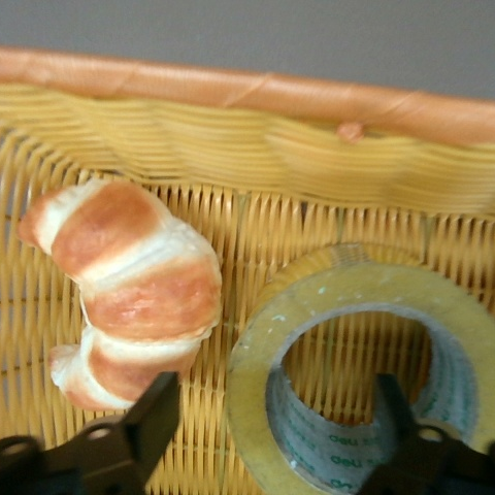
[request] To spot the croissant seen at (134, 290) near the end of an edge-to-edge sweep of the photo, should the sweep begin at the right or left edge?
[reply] right
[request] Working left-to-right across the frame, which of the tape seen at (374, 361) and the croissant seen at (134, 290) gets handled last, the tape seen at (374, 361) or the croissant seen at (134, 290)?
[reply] the tape
